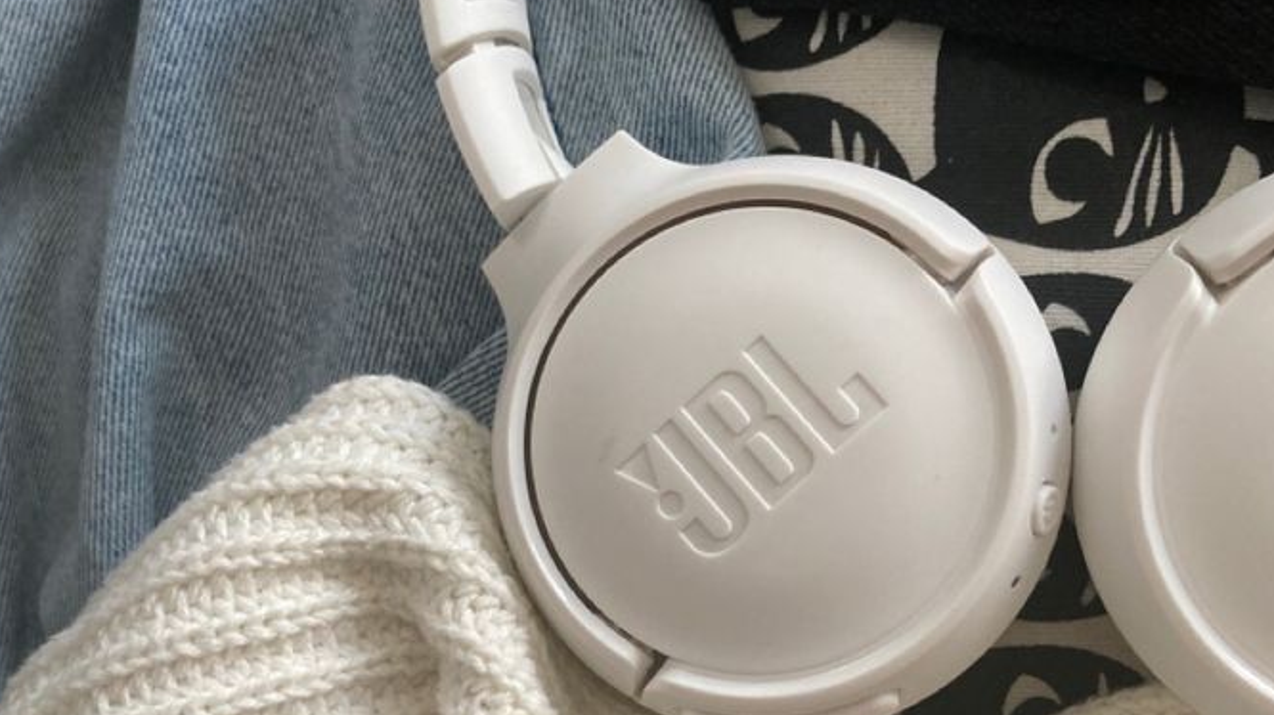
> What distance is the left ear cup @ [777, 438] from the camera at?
I'd say 11.7 inches.
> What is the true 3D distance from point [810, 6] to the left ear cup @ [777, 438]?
roughly 3.2 inches
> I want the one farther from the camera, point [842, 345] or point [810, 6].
point [810, 6]
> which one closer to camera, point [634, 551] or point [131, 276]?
That would be point [634, 551].
